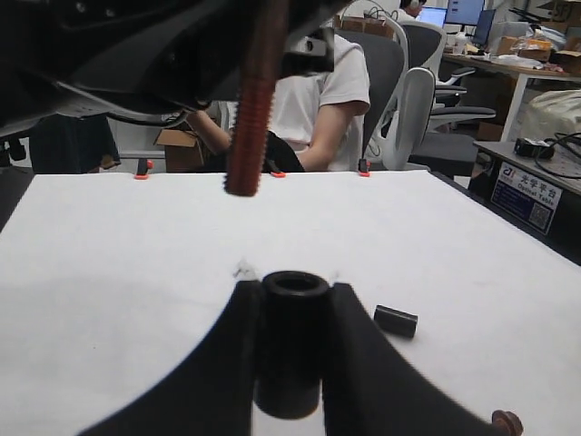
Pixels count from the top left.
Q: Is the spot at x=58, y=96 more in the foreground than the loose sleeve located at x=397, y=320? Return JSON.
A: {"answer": true}
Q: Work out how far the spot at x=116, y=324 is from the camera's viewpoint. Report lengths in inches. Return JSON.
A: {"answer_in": 13}
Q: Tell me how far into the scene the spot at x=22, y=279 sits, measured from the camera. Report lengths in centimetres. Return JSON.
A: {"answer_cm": 38}
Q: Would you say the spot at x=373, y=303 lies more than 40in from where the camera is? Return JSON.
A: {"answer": false}
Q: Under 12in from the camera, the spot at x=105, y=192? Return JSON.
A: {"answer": false}
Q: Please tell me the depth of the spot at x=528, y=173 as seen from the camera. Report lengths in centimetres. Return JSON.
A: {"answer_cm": 65}
